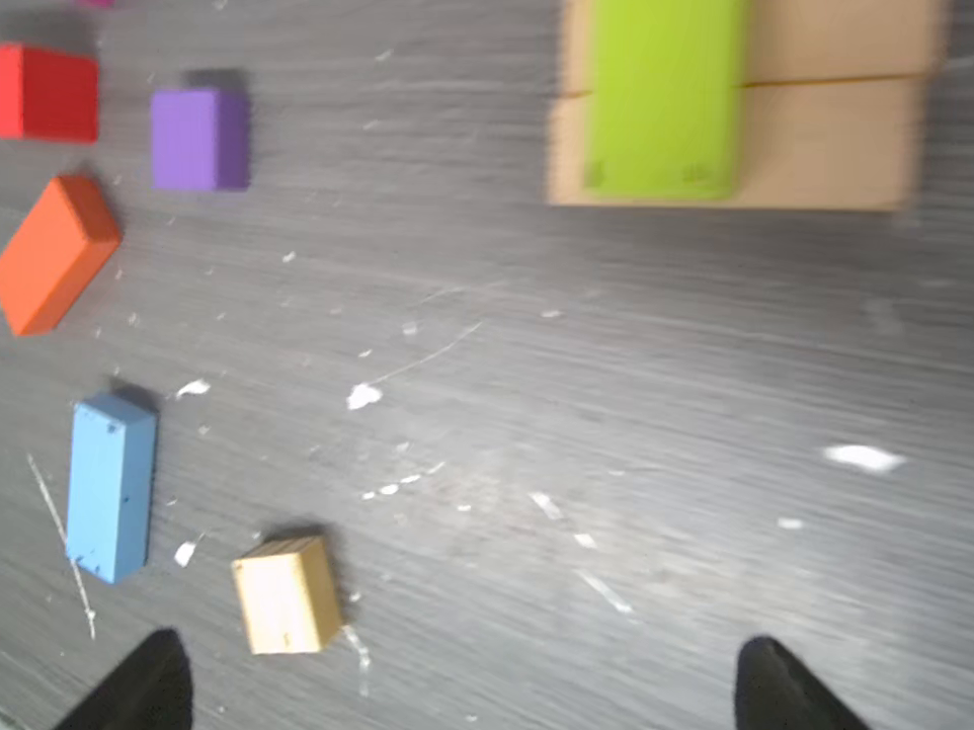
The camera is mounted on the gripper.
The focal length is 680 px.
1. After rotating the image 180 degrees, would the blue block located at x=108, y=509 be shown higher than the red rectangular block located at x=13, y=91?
yes
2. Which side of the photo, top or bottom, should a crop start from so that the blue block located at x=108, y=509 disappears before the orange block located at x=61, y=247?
bottom
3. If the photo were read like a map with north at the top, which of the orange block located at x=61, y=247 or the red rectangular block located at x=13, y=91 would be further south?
the orange block
